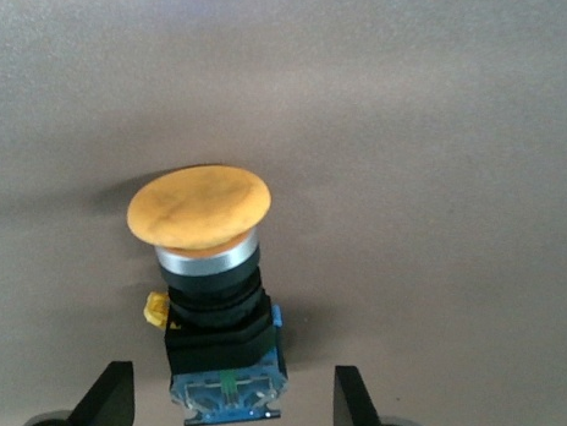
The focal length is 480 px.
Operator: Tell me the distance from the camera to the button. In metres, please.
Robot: 0.130
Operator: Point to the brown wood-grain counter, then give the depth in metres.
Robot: brown wood-grain counter not visible
